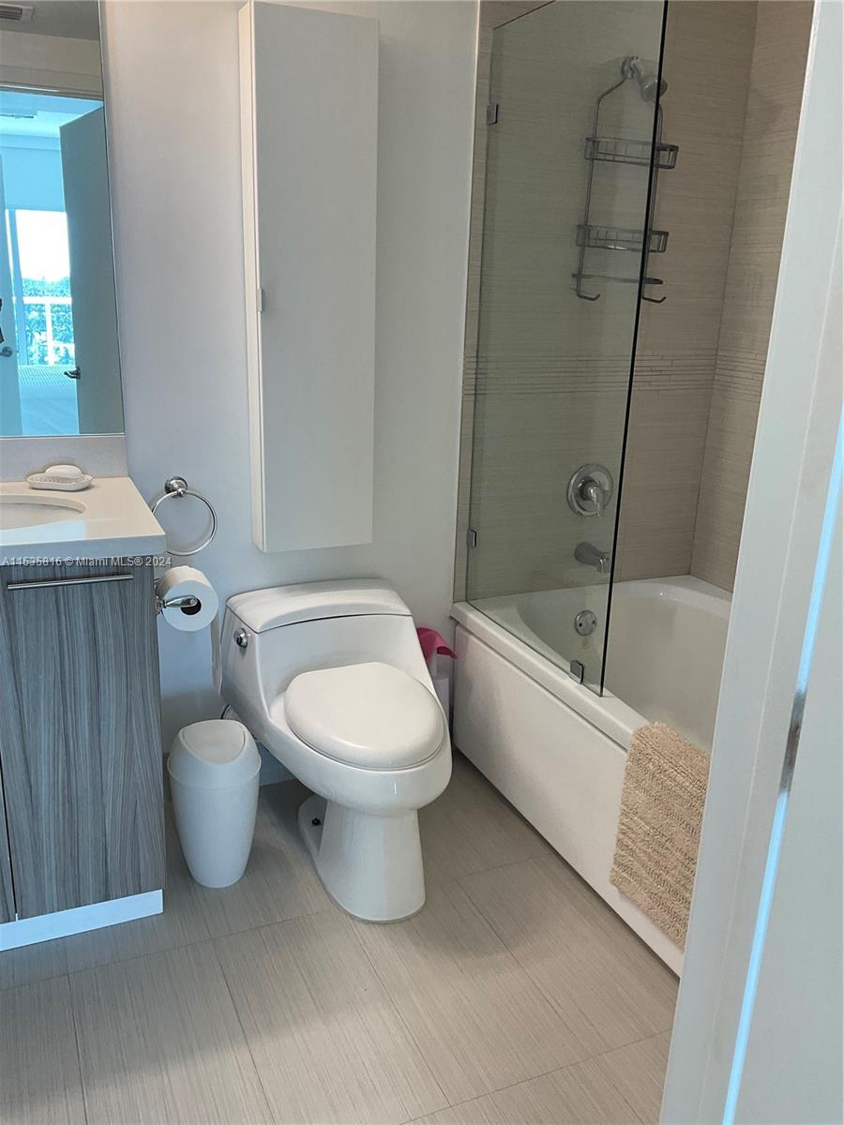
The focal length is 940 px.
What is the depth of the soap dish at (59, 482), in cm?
220.7
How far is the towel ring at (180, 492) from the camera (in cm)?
240.2
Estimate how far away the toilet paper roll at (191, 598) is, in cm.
201.8
